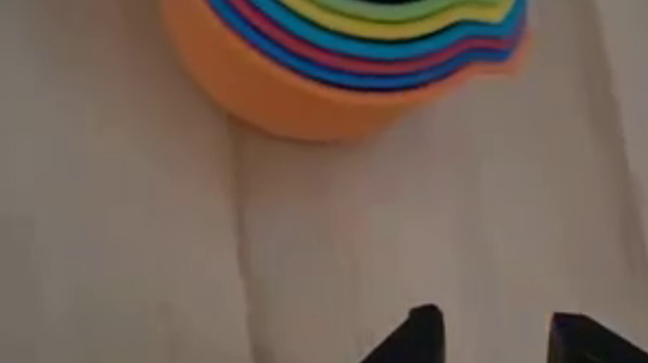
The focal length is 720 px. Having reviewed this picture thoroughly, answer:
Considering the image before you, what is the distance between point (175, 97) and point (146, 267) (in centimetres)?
4.6

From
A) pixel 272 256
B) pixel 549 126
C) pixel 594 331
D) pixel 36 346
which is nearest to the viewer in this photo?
pixel 594 331

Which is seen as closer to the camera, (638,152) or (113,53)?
(113,53)

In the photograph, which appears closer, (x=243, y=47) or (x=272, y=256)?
(x=243, y=47)

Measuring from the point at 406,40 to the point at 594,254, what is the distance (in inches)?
4.65

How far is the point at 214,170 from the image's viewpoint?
7.91 inches

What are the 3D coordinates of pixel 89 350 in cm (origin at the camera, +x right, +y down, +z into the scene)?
(-5.6, 4.1, 18.2)

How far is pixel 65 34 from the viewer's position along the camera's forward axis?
199 mm

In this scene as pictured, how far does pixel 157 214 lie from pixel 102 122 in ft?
0.090

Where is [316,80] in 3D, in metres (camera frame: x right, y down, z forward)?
(-0.001, -0.021, 0.156)

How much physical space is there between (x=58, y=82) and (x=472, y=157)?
11.8cm

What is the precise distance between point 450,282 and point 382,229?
0.026m

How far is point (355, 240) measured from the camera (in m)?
0.207

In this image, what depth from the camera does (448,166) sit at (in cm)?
22.1

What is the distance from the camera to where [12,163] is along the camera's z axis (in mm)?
188

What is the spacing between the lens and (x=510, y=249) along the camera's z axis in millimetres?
220

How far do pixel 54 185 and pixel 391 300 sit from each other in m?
0.093

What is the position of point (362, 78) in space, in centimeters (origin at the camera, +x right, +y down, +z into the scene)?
(0.9, -2.2, 15.6)

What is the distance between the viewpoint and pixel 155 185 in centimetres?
19.6

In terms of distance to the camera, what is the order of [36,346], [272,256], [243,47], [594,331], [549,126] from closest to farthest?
1. [594,331]
2. [243,47]
3. [36,346]
4. [272,256]
5. [549,126]

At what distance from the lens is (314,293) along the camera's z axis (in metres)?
0.200

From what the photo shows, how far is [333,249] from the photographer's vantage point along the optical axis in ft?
0.671

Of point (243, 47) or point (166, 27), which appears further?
point (166, 27)
